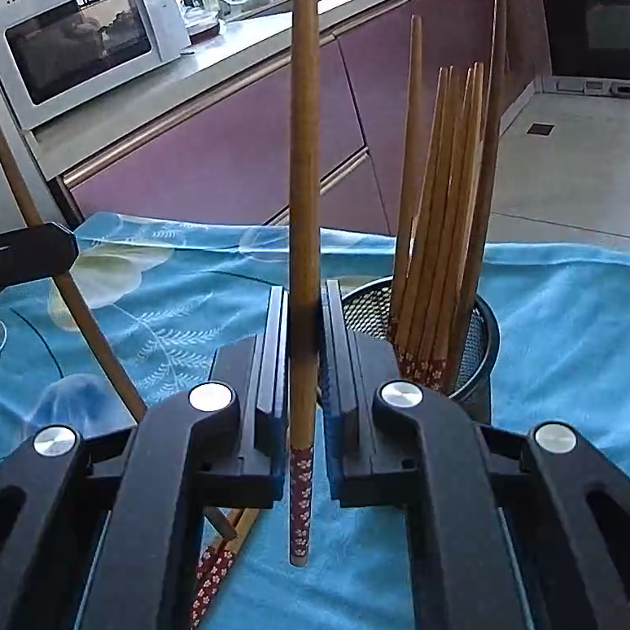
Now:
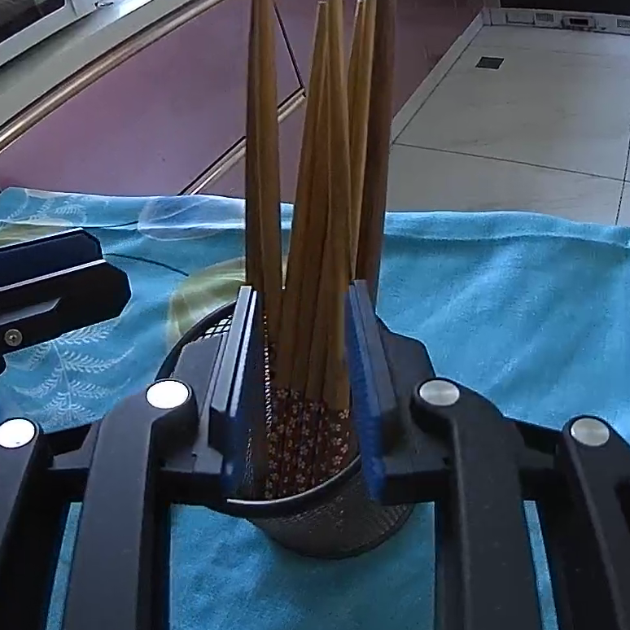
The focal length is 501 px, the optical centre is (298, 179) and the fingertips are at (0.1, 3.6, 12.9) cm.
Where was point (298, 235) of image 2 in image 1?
[422, 240]
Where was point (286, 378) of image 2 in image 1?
[404, 349]
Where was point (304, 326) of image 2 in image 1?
[419, 316]
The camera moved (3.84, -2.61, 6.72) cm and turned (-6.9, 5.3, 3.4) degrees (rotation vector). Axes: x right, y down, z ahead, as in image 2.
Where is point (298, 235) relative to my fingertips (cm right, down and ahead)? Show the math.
Same point in image 1: (422, 240)
Lens distortion: small
With the camera's turn undone = (422, 240) rotated by (6.9, -5.3, -3.4) degrees = (375, 173)
Disparity in x = 375 − 298 = 77 px
Pixels from centre = 375 − 298 = 77 px
Depth = (focal length × move right − pixels from centre × move ahead) / disparity = (501 × 3.84 − 77 × 6.72) / 77 = (1923.84 − 517.44) / 77 = 1406.4 / 77 = 18.3 cm
Right of the camera = (x − centre x) × depth / focal length = (298 − 298) × 18.3 / 501 = 0.0 cm
Down from the camera = (y − centre y) × depth / focal length = (235 − 179) × 18.3 / 501 = 2.0 cm
From the fingertips = (right, down, depth) − fingertips = (0.0, 2.0, 18.3) − (0.1, 3.6, 12.9) = (-0.1, -1.6, 5.4) cm
Between the fingers? no
